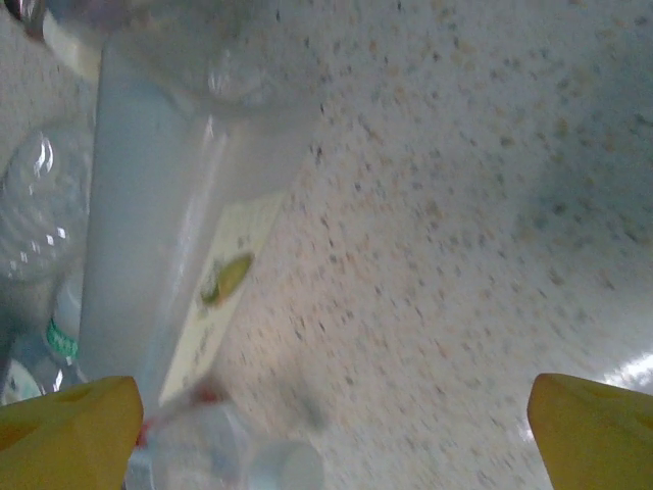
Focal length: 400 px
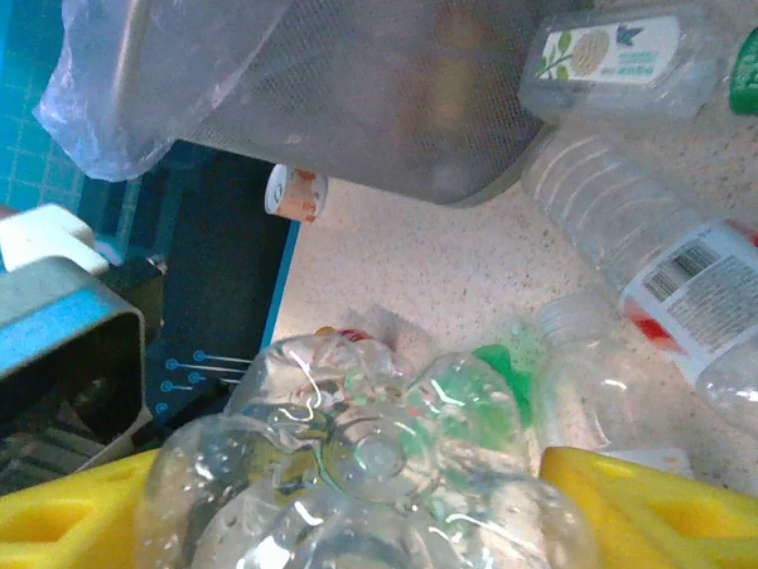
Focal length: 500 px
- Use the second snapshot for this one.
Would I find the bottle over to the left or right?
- right
